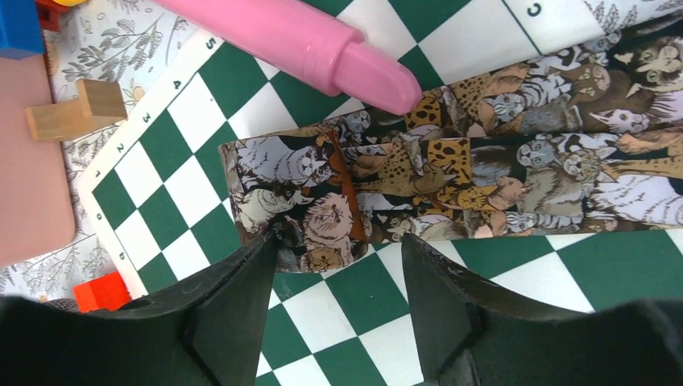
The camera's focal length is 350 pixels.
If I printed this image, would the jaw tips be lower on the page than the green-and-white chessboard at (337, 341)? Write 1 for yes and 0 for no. 0.
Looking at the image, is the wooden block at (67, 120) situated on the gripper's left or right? Left!
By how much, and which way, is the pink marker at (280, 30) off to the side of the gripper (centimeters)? Around 2.5 cm to the left.
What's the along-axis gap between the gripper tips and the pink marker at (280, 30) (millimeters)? About 72 mm.
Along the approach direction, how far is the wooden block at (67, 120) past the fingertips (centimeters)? The wooden block at (67, 120) is 12.5 cm ahead.
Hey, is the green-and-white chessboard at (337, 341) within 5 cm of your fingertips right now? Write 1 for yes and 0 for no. 0
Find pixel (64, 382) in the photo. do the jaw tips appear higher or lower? The jaw tips are higher in the photo.
